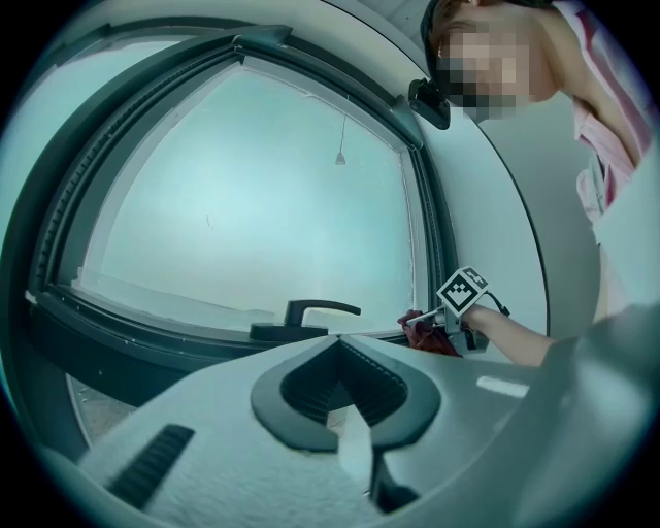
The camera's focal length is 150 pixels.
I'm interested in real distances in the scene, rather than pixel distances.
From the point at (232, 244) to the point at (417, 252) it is 19.9 inches.
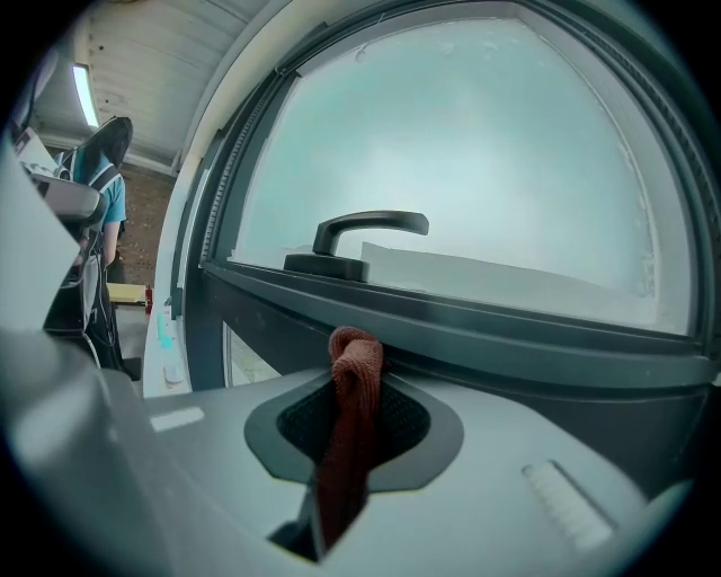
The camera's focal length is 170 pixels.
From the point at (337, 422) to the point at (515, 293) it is 6.6 inches.
